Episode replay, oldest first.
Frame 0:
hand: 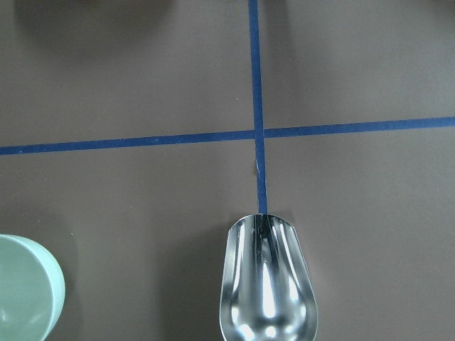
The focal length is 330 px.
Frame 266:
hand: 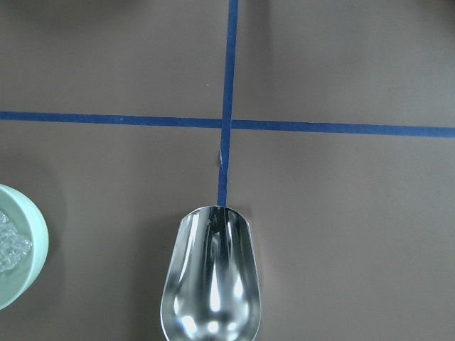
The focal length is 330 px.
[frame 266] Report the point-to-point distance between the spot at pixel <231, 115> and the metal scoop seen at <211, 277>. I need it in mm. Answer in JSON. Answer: {"estimate_mm": 171}
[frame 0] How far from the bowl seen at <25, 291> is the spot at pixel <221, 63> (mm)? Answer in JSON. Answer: {"estimate_mm": 352}
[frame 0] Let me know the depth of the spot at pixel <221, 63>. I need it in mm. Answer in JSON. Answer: {"estimate_mm": 377}
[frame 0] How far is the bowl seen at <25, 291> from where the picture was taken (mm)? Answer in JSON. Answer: {"estimate_mm": 385}
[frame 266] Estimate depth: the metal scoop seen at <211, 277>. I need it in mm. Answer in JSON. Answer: {"estimate_mm": 331}
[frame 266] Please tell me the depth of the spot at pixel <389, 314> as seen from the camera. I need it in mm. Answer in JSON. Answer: {"estimate_mm": 340}
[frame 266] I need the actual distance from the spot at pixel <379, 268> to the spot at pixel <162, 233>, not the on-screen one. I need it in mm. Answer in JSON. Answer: {"estimate_mm": 234}
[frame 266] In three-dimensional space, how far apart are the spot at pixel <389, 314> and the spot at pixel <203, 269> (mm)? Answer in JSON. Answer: {"estimate_mm": 199}
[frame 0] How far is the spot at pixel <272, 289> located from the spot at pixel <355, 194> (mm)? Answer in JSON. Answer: {"estimate_mm": 136}
